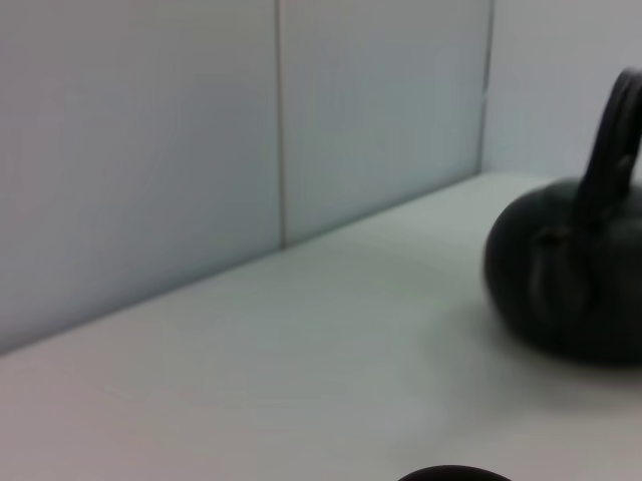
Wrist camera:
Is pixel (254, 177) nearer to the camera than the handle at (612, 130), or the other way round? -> handle at (612, 130)
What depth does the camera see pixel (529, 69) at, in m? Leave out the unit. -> 0.786
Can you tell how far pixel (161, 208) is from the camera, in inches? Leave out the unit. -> 17.6
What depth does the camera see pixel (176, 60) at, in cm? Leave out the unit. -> 43.1
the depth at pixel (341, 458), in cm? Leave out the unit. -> 27.4
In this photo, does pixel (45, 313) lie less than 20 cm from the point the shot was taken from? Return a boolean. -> False
